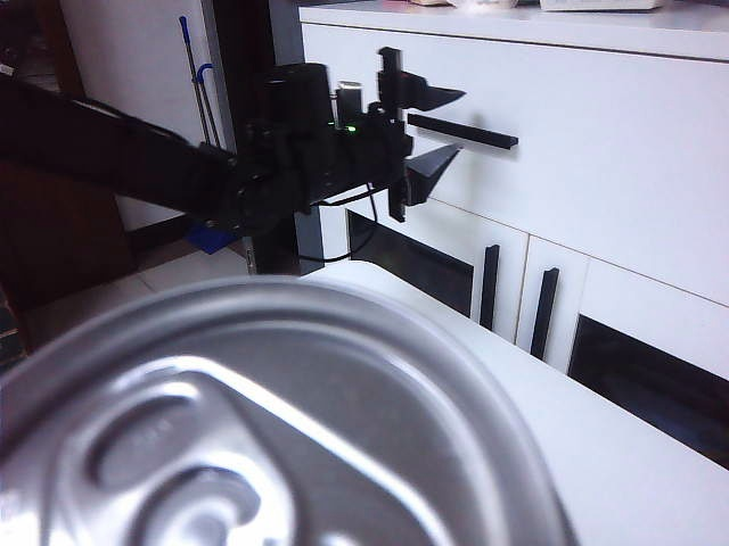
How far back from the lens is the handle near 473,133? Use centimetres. Around 56.7 cm.
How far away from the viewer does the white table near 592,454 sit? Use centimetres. Around 45.7 cm.
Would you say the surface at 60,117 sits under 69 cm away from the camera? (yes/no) Yes.
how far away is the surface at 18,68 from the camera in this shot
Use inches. Around 69.1 in.
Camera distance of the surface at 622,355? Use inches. Around 21.3 in.
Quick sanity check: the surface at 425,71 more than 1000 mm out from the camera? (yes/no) No.
